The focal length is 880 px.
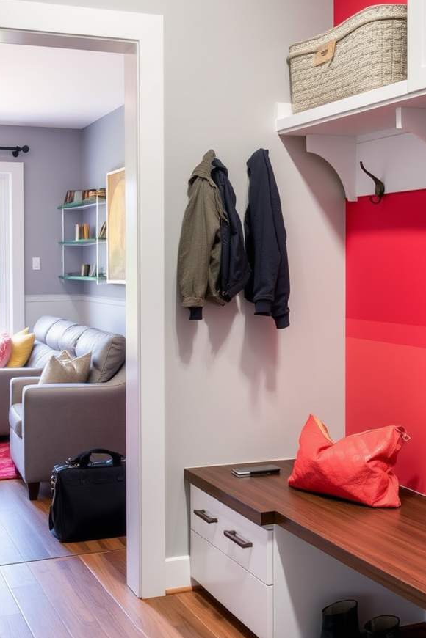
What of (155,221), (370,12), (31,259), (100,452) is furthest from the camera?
(31,259)

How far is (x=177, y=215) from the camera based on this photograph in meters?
3.20

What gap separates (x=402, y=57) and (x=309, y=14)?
862 millimetres

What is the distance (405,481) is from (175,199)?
1284mm

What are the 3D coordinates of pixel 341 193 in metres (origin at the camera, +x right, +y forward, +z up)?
(0.50, 3.41, 0.49)

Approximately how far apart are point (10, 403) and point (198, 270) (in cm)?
323

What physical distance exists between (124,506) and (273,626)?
1.51 metres

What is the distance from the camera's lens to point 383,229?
3153mm

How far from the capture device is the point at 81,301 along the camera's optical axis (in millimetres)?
8248

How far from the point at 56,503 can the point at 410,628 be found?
175cm

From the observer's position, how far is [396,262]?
3.07m

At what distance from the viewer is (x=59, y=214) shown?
8179 millimetres

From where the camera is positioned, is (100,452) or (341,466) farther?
(100,452)

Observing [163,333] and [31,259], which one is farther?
[31,259]

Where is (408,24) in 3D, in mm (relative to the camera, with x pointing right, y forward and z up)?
(544, 2433, 823)

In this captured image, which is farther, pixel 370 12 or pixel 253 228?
pixel 253 228

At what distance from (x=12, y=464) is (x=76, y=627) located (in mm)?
2837

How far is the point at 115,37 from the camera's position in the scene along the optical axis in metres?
3.07

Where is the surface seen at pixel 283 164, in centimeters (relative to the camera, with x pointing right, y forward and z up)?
(27, 331, 59)

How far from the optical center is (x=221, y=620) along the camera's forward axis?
9.94 ft

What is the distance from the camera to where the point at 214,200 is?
312 centimetres

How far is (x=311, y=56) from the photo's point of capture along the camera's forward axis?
10.3ft

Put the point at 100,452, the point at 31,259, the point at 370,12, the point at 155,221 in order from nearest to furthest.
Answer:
1. the point at 370,12
2. the point at 155,221
3. the point at 100,452
4. the point at 31,259
